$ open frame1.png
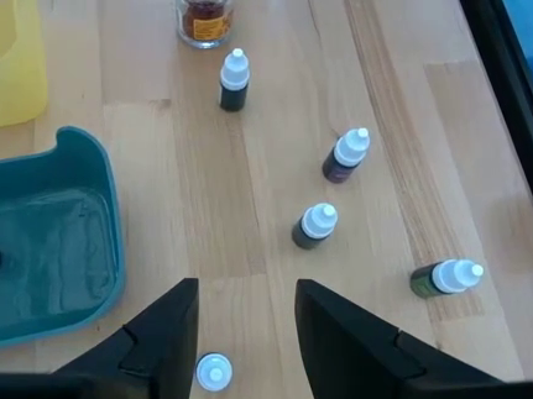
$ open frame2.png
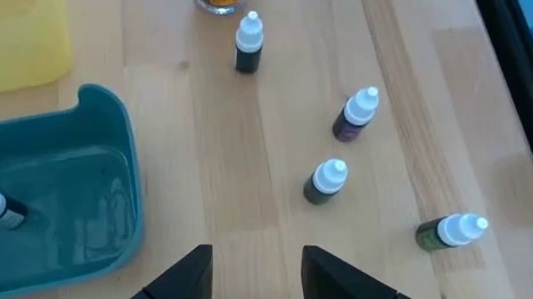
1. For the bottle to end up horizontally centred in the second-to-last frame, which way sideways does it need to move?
left
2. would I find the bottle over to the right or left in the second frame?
right
